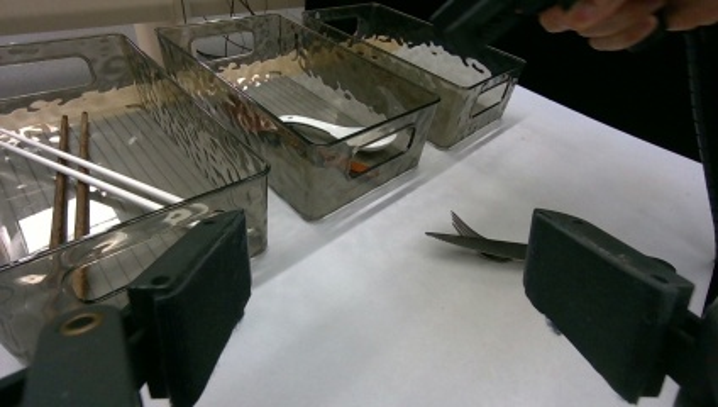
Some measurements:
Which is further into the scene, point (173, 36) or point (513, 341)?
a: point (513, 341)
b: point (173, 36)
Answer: b
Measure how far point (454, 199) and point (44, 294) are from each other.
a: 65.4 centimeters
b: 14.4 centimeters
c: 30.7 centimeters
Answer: c
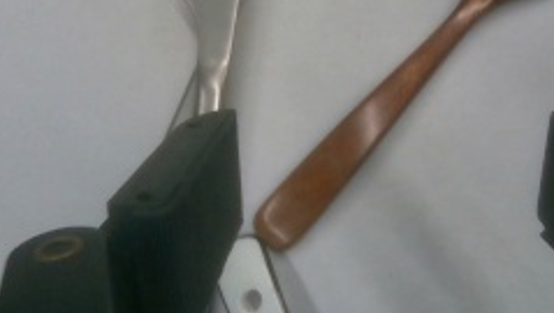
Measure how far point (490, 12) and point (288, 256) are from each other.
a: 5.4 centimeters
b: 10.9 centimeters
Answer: b
